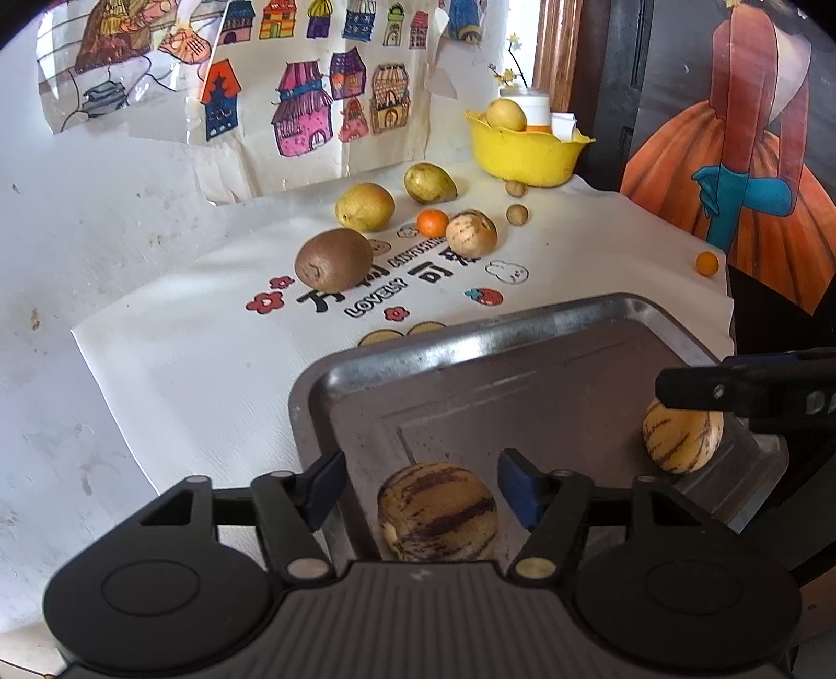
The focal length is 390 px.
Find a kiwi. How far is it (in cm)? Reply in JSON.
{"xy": [333, 259], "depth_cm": 27.8}
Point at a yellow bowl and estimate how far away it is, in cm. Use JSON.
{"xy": [526, 153], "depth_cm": 49.8}
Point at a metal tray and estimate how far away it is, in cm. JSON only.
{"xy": [522, 333], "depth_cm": 26.6}
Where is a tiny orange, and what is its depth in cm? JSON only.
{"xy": [706, 263], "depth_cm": 40.1}
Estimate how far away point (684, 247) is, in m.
0.476
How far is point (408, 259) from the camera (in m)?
0.357
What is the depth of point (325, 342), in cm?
26.5
